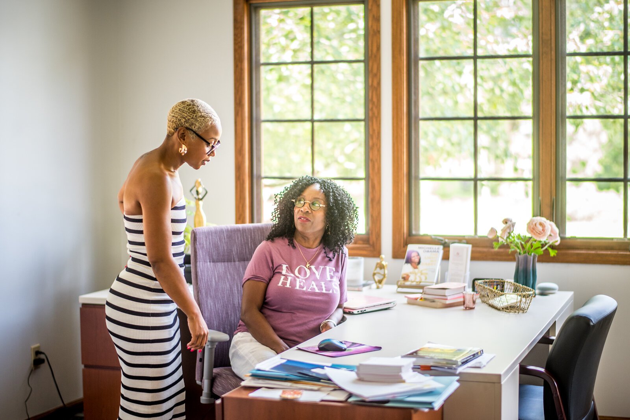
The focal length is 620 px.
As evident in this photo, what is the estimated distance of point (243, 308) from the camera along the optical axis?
230 centimetres

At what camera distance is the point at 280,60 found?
11.9ft

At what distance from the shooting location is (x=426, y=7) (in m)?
3.40

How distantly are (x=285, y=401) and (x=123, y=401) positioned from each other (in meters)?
0.89

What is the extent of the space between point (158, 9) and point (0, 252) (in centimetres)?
168

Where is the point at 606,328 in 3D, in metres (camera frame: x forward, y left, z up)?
(2.16, -1.02, -0.41)

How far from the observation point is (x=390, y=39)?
338cm

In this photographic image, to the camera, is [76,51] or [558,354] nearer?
[558,354]

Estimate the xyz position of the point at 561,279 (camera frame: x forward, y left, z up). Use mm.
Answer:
(3195, -1275, -360)

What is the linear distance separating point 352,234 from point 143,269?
36.1 inches

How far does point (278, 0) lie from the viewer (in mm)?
3564

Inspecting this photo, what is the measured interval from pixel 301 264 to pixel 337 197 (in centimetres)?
34

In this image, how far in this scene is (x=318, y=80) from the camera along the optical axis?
357cm

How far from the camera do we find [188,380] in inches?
111

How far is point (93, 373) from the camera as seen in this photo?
2914 mm

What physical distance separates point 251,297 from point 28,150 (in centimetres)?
156

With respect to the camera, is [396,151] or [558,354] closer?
[558,354]

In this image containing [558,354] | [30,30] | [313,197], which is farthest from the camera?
[30,30]

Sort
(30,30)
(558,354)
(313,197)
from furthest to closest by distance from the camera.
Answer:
1. (30,30)
2. (313,197)
3. (558,354)

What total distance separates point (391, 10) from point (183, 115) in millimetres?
1728

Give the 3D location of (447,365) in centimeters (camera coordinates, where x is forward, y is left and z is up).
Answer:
(166, -36, -42)

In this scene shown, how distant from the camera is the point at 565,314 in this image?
2.84 metres
